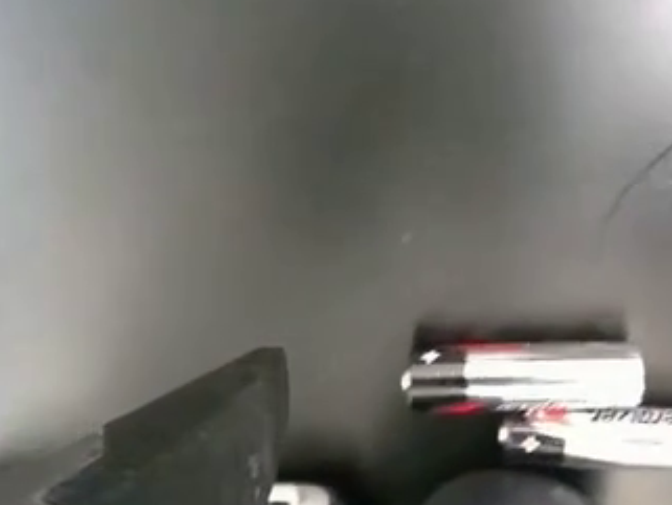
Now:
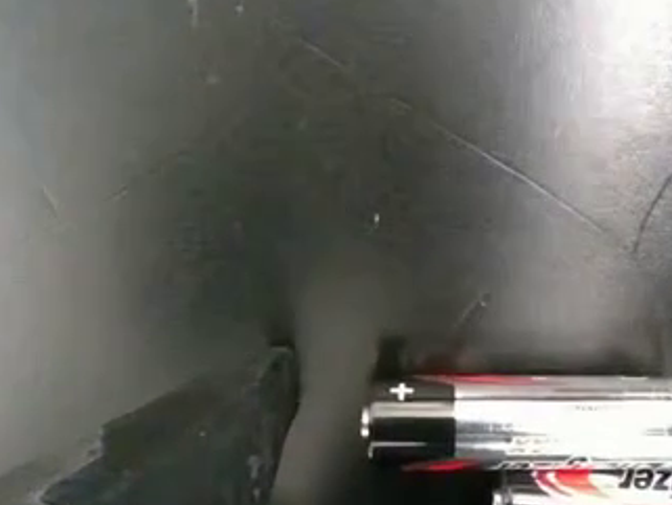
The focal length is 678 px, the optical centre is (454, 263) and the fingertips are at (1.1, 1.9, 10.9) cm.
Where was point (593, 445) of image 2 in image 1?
[568, 391]
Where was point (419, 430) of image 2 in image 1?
[443, 384]
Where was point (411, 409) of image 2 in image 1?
[436, 370]
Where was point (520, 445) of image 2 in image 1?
[514, 393]
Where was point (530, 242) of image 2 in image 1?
[522, 246]
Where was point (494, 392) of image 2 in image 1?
[495, 357]
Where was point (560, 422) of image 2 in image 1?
[544, 376]
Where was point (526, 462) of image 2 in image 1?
[520, 404]
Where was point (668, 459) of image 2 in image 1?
[623, 401]
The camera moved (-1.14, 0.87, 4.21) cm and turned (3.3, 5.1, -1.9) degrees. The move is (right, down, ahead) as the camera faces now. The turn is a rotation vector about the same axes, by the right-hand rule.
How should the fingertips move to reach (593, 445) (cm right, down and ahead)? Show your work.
In image 1: (568, 391)
Lens distortion: small
Without the rotation = (568, 391) rotated by (-3.3, -5.1, 1.9) degrees = (503, 433)
Parallax in x = 503 − 593 = -90 px
Pixels from centre = 503 − 454 = 49 px
Depth = (focal length × move right − pixels from centre × move ahead) / parallax = (678 × (-1.14) − 49 × 4.21) / (-90) = (-772.92 − 206.29) / (-90) = -979.21 / (-90) = 10.9 cm
Right of the camera = (x − centre x) × depth / focal length = (593 − 454) × 10.9 / 678 = 2.2 cm
Down from the camera = (y − centre y) × depth / focal length = (445 − 263) × 10.9 / 678 = 2.9 cm
From the fingertips = (right, down, depth) − fingertips = (2.2, 2.9, 10.9) − (1.1, 1.9, 10.9) = (1.1, 1.0, 0.0) cm
Would the fingertips close on that exact spot? yes
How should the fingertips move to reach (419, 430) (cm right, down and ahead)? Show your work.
In image 1: (443, 384)
Lens distortion: small
Without the rotation = (443, 384) rotated by (-3.3, -5.1, 1.9) degrees = (377, 424)
Parallax in x = 377 − 419 = -42 px
Pixels from centre = 377 − 454 = -77 px
Depth = (focal length × move right − pixels from centre × move ahead) / parallax = (678 × (-1.14) − (-77) × 4.21) / (-42) = (-772.92 − (-324.17)) / (-42) = -448.75 / (-42) = 10.7 cm
Right of the camera = (x − centre x) × depth / focal length = (419 − 454) × 10.7 / 678 = -0.6 cm
Down from the camera = (y − centre y) × depth / focal length = (430 − 263) × 10.7 / 678 = 2.6 cm
From the fingertips = (right, down, depth) − fingertips = (-0.6, 2.6, 10.7) − (1.1, 1.9, 10.9) = (-1.7, 0.7, -0.2) cm
Would the fingertips close on that exact spot? yes
